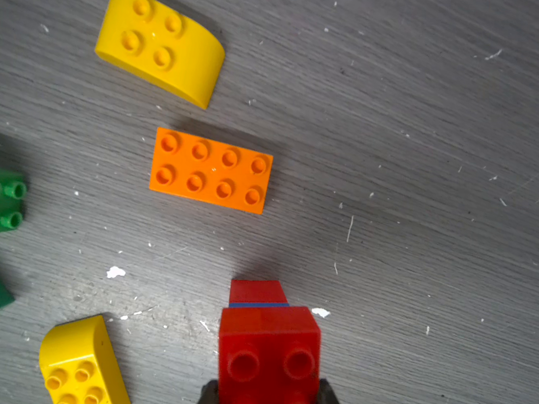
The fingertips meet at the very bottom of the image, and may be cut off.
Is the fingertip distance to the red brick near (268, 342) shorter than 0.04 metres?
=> yes
